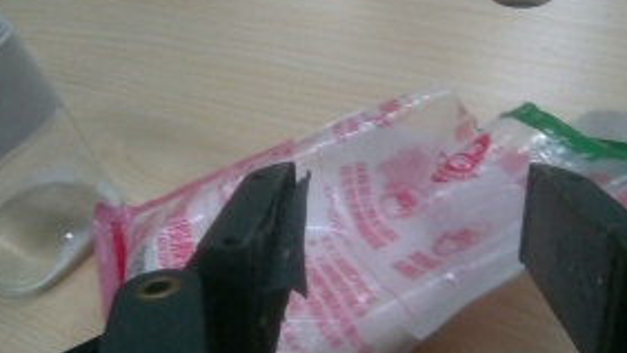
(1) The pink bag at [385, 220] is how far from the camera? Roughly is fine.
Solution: around 17 cm
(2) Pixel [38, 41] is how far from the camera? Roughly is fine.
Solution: around 44 cm
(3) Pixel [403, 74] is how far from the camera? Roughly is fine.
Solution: around 32 cm
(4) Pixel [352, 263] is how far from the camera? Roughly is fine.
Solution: around 16 cm
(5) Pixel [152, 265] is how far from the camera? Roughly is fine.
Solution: around 17 cm
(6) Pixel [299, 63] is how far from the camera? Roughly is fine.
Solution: around 35 cm
